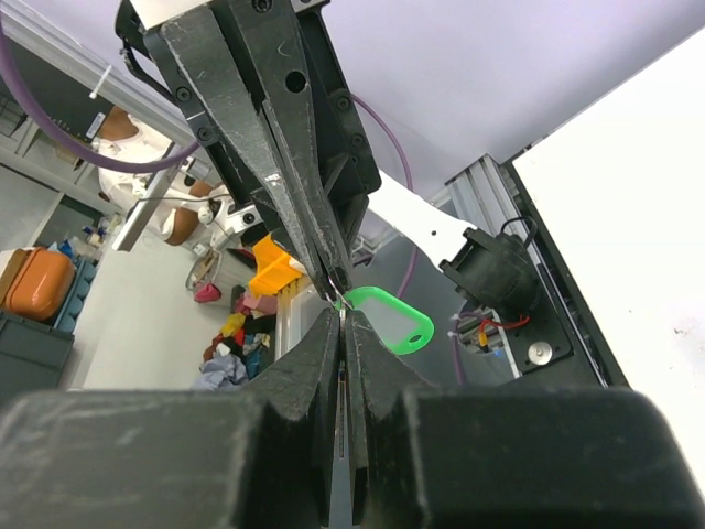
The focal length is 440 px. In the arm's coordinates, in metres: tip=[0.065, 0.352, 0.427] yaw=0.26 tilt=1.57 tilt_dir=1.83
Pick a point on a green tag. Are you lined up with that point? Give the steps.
Green tag: pixel (404, 330)
Going straight down, the gripper lands at: (688, 507)
Error right in the picture ≈ 0.002 m
Error up in the picture ≈ 0.009 m
Picture right, in the arm's axes = (cos(yaw), sin(yaw)) = (cos(0.26), sin(0.26)) = (0.966, 0.257)
Picture up, in the arm's axes = (-sin(yaw), cos(yaw)) = (-0.257, 0.966)
Move = error right × picture right + error up × picture up = 0.002 × (0.966, 0.257) + 0.009 × (-0.257, 0.966) = (0.000, 0.009) m
Goal = tip + move = (0.065, 0.352) + (0.000, 0.009) = (0.065, 0.361) m
Distance to move = √(0.000² + 0.009²) = 0.009 m
Lined up (within 0.02 m)? 0.009 < 0.02, so yes
